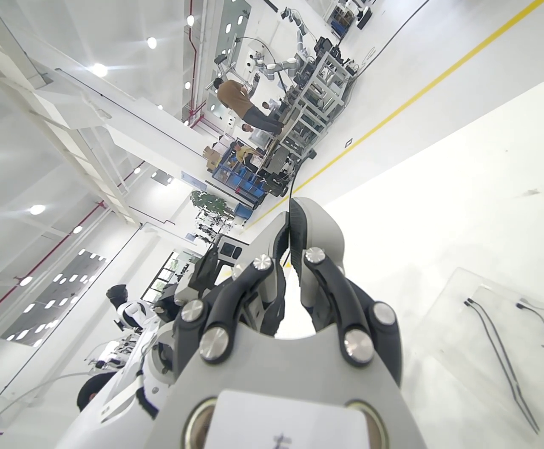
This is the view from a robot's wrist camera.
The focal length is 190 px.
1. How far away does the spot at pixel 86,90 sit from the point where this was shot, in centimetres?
403.4 cm
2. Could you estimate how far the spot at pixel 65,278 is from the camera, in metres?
4.711 m
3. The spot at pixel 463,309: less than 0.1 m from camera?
no
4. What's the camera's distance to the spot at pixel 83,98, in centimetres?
381.0 cm
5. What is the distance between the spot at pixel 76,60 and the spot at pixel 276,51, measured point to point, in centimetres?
407.7 cm
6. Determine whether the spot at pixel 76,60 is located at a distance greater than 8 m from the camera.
no
